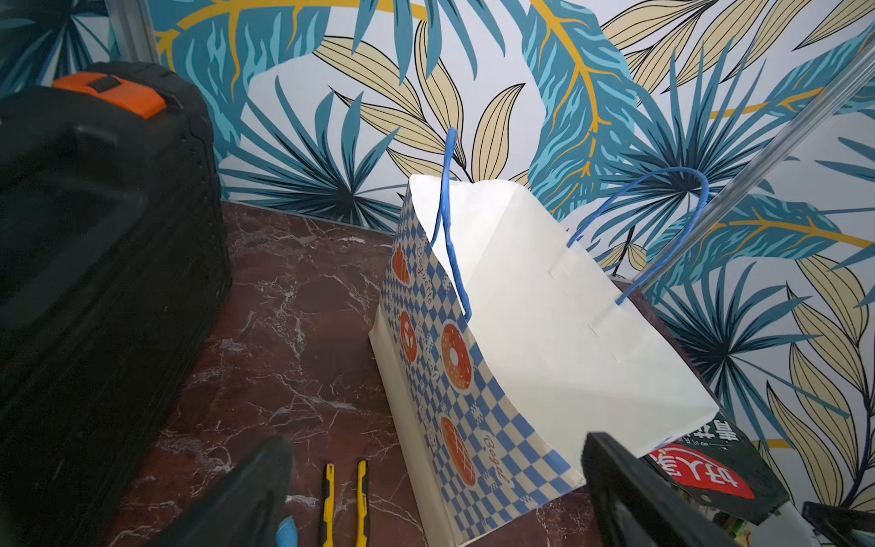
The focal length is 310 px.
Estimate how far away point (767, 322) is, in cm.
67.8
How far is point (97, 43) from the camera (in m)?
0.39
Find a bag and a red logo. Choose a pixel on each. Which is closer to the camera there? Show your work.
Bag: at (548, 367), depth ≈ 36.7 cm
Red logo: at (408, 337), depth ≈ 31.8 cm
Compare the depths: 31.8 < 36.7
Closer to the camera: red logo
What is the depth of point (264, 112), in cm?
52.6
